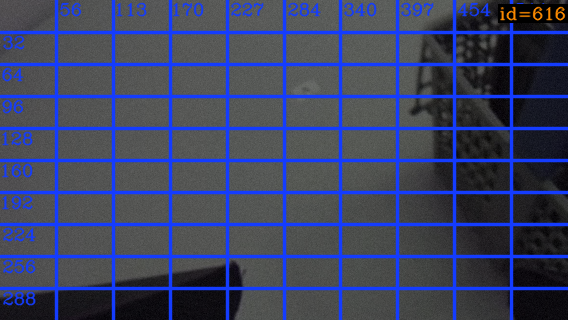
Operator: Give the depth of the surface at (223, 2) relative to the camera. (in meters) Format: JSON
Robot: {"result_m": 0.420}
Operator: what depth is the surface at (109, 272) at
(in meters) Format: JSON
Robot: {"result_m": 0.299}
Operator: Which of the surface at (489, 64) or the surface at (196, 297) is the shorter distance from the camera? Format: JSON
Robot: {"result": "surface at (196, 297)"}
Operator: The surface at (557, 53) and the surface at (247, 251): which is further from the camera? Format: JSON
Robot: {"result": "surface at (247, 251)"}
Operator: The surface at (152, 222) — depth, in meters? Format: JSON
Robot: {"result_m": 0.309}
